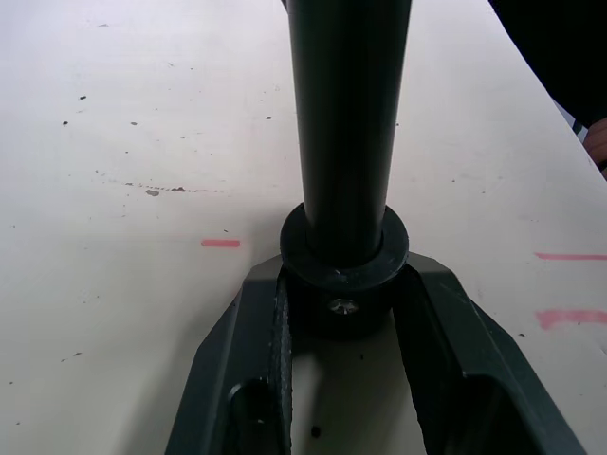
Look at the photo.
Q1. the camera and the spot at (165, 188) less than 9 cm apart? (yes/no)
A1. No.

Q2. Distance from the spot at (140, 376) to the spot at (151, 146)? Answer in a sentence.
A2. A string stretched from the spot at (151, 146) to the spot at (140, 376) would measure 8.3 cm.

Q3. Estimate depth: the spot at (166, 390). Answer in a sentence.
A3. Measured from the camera, the spot at (166, 390) is 8.4 cm away.

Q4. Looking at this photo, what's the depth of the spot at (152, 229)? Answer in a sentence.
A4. From the viewpoint of this photo, the spot at (152, 229) is 11.3 cm away.

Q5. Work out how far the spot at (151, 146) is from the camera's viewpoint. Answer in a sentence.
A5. Relative to the camera, the spot at (151, 146) sits at a depth of 13.6 cm.

